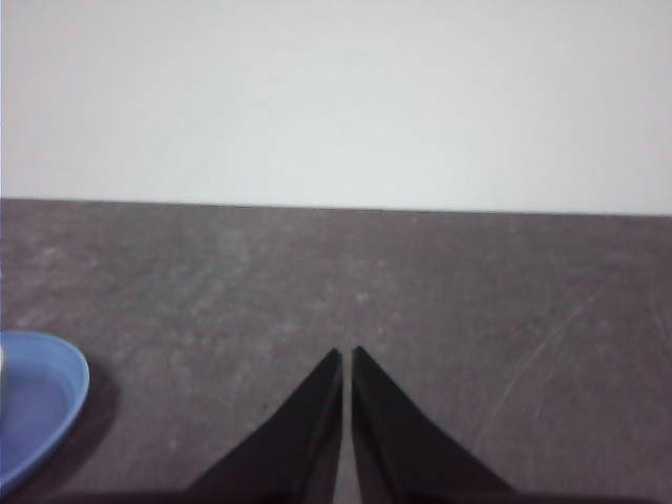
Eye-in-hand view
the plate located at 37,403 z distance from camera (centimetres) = 34.3
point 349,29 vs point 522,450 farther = point 349,29
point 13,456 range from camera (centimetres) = 29.9
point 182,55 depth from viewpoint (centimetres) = 67.3
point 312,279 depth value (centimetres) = 53.0
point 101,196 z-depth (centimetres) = 77.3
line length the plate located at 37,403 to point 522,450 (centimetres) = 34.0
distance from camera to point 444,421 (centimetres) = 33.3
